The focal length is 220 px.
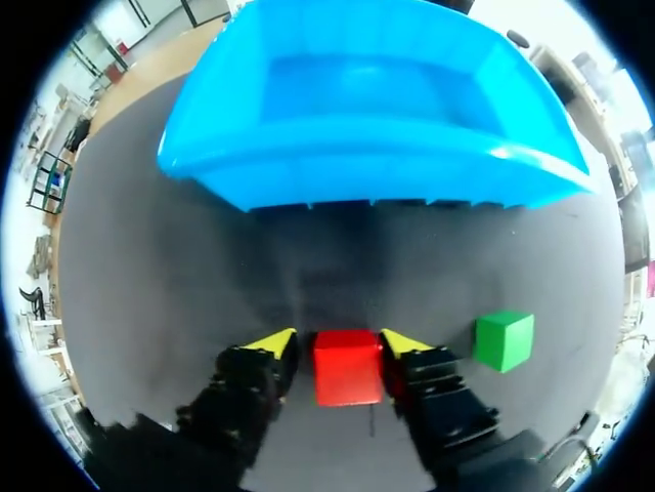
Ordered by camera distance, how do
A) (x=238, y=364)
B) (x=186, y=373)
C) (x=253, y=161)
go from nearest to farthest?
1. (x=253, y=161)
2. (x=238, y=364)
3. (x=186, y=373)

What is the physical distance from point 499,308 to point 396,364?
9.2 centimetres

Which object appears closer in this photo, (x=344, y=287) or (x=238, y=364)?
(x=238, y=364)

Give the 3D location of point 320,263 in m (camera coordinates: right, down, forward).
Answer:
(-0.009, 0.007, 0.114)

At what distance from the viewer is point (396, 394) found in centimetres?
7.4

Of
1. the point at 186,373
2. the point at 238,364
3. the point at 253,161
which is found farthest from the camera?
the point at 186,373

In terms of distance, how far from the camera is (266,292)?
0.367ft

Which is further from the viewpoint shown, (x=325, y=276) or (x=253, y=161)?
(x=325, y=276)

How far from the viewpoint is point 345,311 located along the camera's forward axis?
0.364 feet

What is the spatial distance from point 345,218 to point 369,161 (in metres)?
0.053

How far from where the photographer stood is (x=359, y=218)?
117 millimetres

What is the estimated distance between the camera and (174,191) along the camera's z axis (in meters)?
0.117

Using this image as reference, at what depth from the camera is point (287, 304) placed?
111 mm

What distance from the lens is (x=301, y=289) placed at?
11.2cm

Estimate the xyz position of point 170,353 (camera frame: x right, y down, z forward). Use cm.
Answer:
(-11.4, 7.0, 10.2)

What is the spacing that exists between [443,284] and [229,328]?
12.7 cm

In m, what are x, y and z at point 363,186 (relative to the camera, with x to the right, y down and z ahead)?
(0.011, -0.028, 0.089)

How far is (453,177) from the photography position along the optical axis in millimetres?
79

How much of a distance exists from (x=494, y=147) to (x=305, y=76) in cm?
14.4

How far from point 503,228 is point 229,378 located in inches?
7.11

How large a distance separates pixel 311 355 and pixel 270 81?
0.189 m

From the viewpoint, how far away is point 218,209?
0.117 metres

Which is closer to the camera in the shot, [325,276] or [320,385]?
[320,385]
